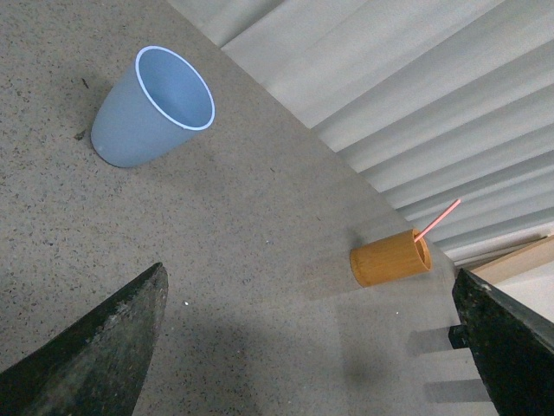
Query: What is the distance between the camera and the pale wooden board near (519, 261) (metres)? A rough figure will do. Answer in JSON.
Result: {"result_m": 1.07}
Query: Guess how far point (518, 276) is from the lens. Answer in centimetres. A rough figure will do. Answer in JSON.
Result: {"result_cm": 115}
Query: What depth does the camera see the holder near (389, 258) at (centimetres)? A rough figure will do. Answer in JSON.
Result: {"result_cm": 61}
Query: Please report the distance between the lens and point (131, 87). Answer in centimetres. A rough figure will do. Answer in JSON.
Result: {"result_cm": 26}
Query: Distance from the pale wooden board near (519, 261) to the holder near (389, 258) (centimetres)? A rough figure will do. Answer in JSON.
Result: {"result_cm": 74}
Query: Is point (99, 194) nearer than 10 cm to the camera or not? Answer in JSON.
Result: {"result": false}
